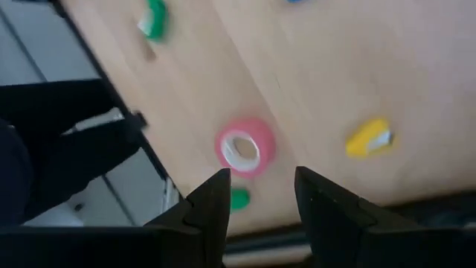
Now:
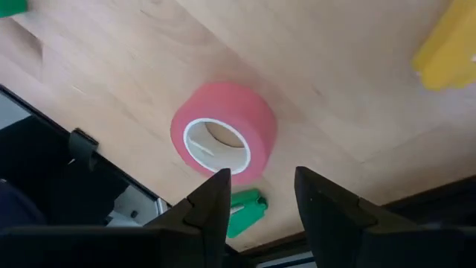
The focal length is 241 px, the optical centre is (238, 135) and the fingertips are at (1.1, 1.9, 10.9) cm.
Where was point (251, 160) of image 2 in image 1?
[259, 163]
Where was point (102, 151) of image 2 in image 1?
[147, 132]
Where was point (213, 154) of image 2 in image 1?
[234, 155]
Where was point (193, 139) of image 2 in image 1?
[228, 144]
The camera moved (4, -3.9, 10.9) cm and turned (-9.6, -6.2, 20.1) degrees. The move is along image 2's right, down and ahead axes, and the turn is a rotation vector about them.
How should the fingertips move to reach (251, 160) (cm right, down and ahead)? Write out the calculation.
Match in image 1: (259, 163)
Lens distortion: small
Without the rotation = (259, 163) rotated by (9.6, 6.2, -20.1) degrees = (287, 110)
Parallax in y = 110 - 160 = -50 px
Pixels from centre = 110 - 135 = -25 px
Depth = (focal length * move down - pixels from centre * move ahead) / parallax = (241 * (-3.9) - (-25) * 10.9) / (-50) = (-939.9 - (-272.5)) / (-50) = -667.4 / (-50) = 13.3 cm
Right of the camera = (x - centre x) * depth / focal length = (251 - 238) * 13.3 / 241 = 0.7 cm
Down from the camera = (y - centre y) * depth / focal length = (160 - 135) * 13.3 / 241 = 1.4 cm
From the fingertips = (right, down, depth) - fingertips = (0.7, 1.4, 13.3) - (1.1, 1.9, 10.9) = (-0.4, -0.5, 2.4) cm
If I closed now, would that point be between the fingertips? no
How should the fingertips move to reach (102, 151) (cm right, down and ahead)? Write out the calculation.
Match in image 1: (147, 132)
Lens distortion: small
Without the rotation = (147, 132) rotated by (9.6, 6.2, -20.1) degrees = (172, 119)
Parallax in x = 172 - 102 = 70 px
Pixels from centre = 172 - 238 = -66 px
Depth = (focal length * move right - pixels from centre * move ahead) / parallax = (241 * 4 - (-66) * 10.9) / 70 = (964 - (-719.4)) / 70 = 1683.4 / 70 = 24.0 cm
Right of the camera: about -13.7 cm
Down from the camera: about 1.6 cm
From the fingertips = (right, down, depth) - fingertips = (-13.7, 1.6, 24.0) - (1.1, 1.9, 10.9) = (-14.8, -0.3, 13.1) cm
If I closed now, would that point be between the fingertips? no
